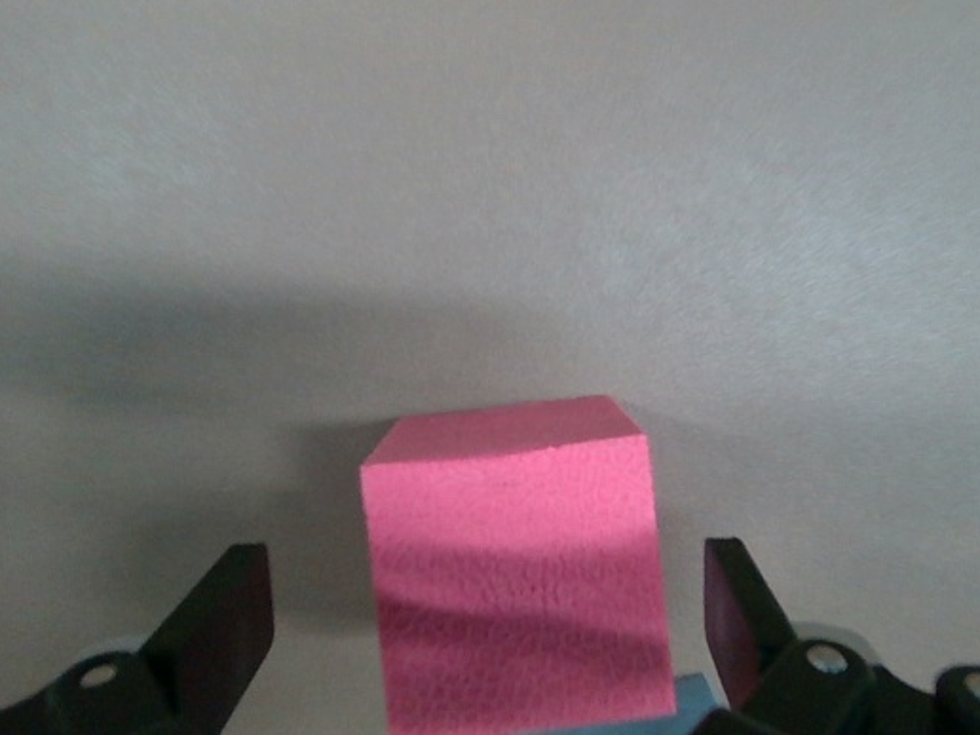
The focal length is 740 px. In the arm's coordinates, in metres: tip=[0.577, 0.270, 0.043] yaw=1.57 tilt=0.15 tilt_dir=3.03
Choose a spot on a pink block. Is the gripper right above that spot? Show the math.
Pink block: pixel (515, 546)
Spot straight below the gripper: (489, 549)
Gap right in the image ≈ 0.006 m
Gap up in the image ≈ 0.005 m
Image right, in the arm's axes = (cos(yaw), sin(yaw)) = (cos(1.57), sin(1.57)) = (0.001, 1.000)
Image up, in the arm's axes = (-sin(yaw), cos(yaw)) = (-1.000, 0.001)
Move = gap right × image right + gap up × image up = 0.006 × (0.001, 1.000) + 0.005 × (-1.000, 0.001) = (-0.005, 0.006) m
Target = tip + move = (0.577, 0.270) + (-0.005, 0.006) = (0.572, 0.276) m
Distance to move = √((-0.005)² + 0.006²) = 0.008 m
Lined up (within 0.02 m)? 0.008 < 0.02, so yes
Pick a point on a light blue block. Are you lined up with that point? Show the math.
Light blue block: pixel (696, 701)
Spot straight below the gripper: (489, 549)
Gap right in the image ≈ 0.056 m
Gap up in the image ≈ -0.060 m
Image right, in the arm's axes = (cos(yaw), sin(yaw)) = (cos(1.57), sin(1.57)) = (0.001, 1.000)
Image up, in the arm's axes = (-sin(yaw), cos(yaw)) = (-1.000, 0.001)
Move = gap right × image right + gap up × image up = 0.056 × (0.001, 1.000) + (-0.060) × (-1.000, 0.001) = (0.060, 0.056) m
Target = tip + move = (0.577, 0.270) + (0.060, 0.056) = (0.637, 0.326) m
Distance to move = √(0.060² + 0.056²) = 0.082 m
Lined up (within 0.02 m)? 0.082 ≥ 0.02, so no
